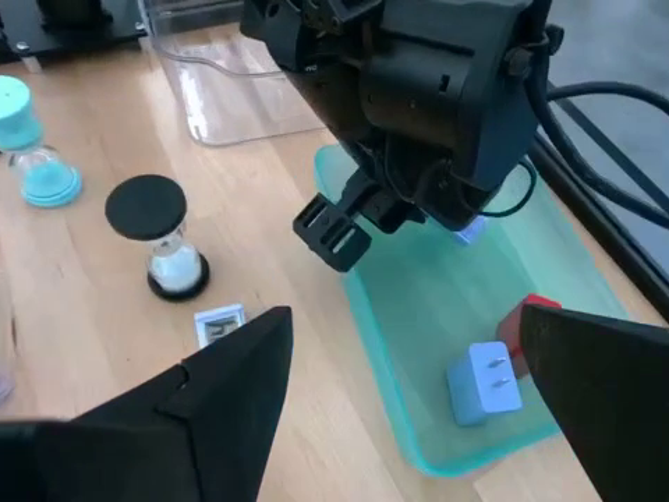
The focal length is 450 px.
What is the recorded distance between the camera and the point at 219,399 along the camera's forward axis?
69 mm

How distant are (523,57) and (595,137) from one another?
1.97 meters

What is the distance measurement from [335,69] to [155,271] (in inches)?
8.44

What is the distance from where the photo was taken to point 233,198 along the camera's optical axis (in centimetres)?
41.7

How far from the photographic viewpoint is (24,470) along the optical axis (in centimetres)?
3.7

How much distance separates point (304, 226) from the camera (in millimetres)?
314

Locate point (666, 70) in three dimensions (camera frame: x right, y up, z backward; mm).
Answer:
(1621, 881, -2059)

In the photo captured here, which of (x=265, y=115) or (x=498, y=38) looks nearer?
(x=498, y=38)

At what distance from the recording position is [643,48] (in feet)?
7.00

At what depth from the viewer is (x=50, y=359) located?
33.4cm

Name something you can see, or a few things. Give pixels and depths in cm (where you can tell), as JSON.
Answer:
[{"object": "blue block", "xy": [487, 384], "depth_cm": 28.9}, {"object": "red block", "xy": [512, 329]}]

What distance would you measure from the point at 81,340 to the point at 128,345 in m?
0.03

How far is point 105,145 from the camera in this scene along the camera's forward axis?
0.43 m

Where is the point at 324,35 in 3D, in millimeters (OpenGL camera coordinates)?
(-4, 100, -211)

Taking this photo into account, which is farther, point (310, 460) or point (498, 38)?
point (310, 460)

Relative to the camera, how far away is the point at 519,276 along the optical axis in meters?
0.40

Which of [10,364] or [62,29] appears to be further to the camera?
[62,29]

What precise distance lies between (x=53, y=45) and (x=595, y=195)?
55.8 centimetres
